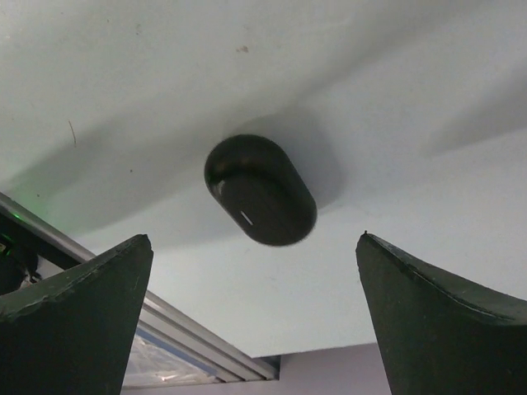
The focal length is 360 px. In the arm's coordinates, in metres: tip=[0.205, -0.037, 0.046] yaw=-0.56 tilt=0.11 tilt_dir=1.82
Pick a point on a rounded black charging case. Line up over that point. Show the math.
Rounded black charging case: pixel (257, 188)
Going straight down, the gripper lands at: (256, 212)
Offset right in the image ≈ 0.000 m
Offset up in the image ≈ 0.013 m
Image right, in the arm's axes = (cos(yaw), sin(yaw)) = (cos(-0.56), sin(-0.56)) = (0.847, -0.531)
Image up, in the arm's axes = (-sin(yaw), cos(yaw)) = (0.531, 0.847)
Move = offset right × image right + offset up × image up = 0.000 × (0.847, -0.531) + 0.013 × (0.531, 0.847) = (0.007, 0.011) m
Target = tip + move = (0.205, -0.037) + (0.007, 0.011) = (0.212, -0.026) m
Length of the move = √(0.007² + 0.011²) = 0.013 m
Lined up before the move (within 0.02 m)? 0.013 < 0.02, so yes
